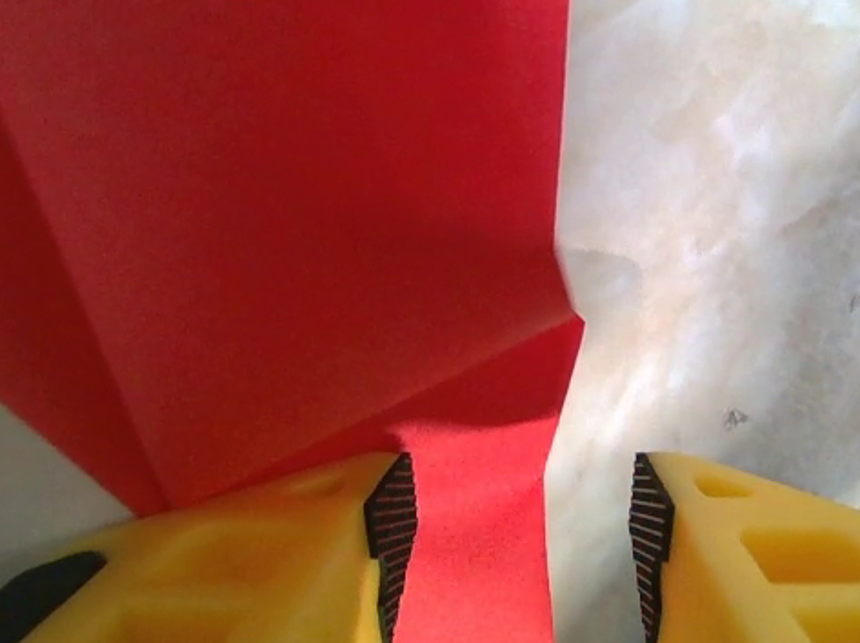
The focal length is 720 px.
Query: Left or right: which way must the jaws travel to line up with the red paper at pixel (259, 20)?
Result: left
